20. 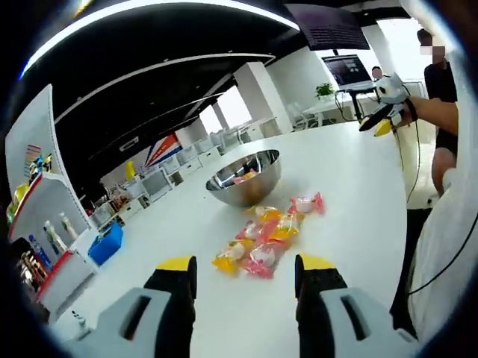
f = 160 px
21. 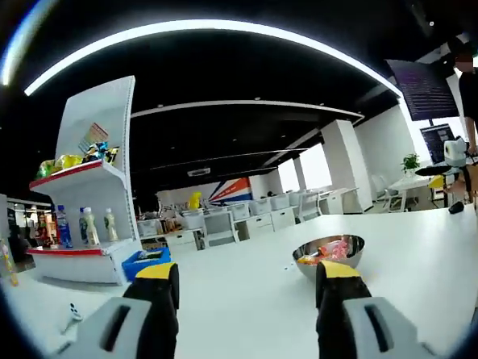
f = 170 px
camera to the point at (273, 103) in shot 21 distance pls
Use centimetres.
296.1 centimetres.

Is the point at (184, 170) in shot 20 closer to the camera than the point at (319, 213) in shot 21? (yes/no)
Yes.

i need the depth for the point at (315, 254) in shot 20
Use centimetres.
18.6 centimetres.

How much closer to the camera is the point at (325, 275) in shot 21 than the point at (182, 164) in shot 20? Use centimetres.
231.5 centimetres.

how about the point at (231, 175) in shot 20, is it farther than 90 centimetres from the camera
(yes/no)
No.

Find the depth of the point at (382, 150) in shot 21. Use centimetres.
347.9 centimetres.

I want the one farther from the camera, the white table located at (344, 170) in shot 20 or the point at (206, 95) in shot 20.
The point at (206, 95) in shot 20.

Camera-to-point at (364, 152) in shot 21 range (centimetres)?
412.9 centimetres.

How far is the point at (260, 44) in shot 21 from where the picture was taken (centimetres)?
174.5 centimetres.

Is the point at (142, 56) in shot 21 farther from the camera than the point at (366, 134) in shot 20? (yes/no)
Yes.

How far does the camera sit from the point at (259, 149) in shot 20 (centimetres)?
90.5 centimetres.

